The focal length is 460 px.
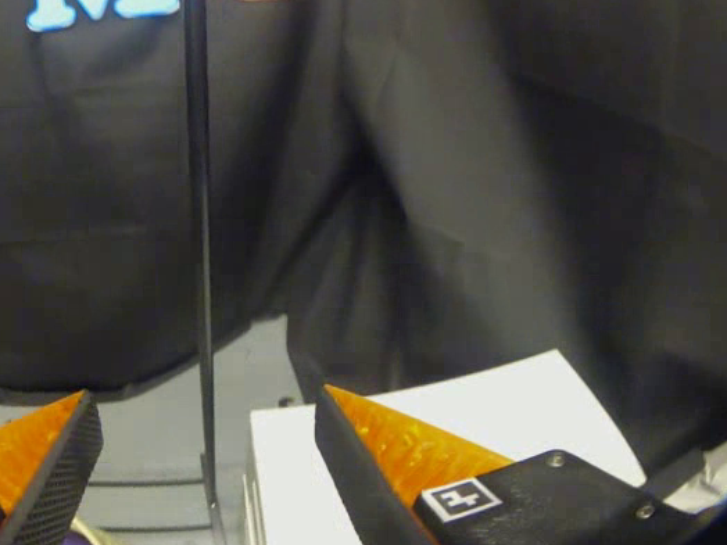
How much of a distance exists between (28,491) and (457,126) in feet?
2.770

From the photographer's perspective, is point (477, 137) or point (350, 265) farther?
point (350, 265)

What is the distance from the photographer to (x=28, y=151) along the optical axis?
74.2cm

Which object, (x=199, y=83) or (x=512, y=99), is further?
(x=512, y=99)

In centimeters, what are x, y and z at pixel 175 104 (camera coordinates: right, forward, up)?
(-41.1, 86.8, 43.1)

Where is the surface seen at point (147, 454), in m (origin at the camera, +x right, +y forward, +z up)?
(-0.470, 0.918, -0.532)

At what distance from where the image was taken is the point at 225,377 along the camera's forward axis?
1176 mm

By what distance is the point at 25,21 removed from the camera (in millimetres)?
600

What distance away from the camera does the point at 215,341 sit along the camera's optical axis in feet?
4.188

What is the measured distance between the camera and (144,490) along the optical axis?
83.8cm

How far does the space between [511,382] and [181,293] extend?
33.52 inches

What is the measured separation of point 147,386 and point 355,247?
28.08 inches

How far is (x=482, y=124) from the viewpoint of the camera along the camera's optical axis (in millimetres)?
756

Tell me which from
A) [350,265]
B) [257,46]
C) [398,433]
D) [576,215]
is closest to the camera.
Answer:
[398,433]

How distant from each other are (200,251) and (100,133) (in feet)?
2.230

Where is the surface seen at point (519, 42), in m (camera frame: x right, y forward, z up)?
(0.308, 0.646, 0.413)

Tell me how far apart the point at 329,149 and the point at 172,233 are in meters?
0.470

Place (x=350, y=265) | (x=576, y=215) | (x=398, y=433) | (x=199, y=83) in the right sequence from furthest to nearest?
1. (x=350, y=265)
2. (x=576, y=215)
3. (x=199, y=83)
4. (x=398, y=433)

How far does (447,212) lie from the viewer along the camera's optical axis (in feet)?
2.664

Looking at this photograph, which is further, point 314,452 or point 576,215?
point 576,215

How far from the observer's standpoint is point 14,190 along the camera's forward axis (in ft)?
2.495

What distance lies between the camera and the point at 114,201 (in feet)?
2.941

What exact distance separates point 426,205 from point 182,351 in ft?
2.687
